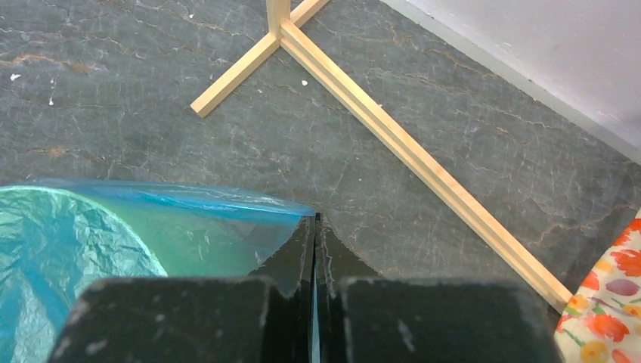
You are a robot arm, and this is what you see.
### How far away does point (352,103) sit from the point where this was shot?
approximately 38.6 cm

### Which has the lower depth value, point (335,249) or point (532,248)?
point (335,249)

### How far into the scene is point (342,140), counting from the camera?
approximately 39.9 cm

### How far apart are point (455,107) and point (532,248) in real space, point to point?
approximately 20.7 cm

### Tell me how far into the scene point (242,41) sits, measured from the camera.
approximately 39.6 cm

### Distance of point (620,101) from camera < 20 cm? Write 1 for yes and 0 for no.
0

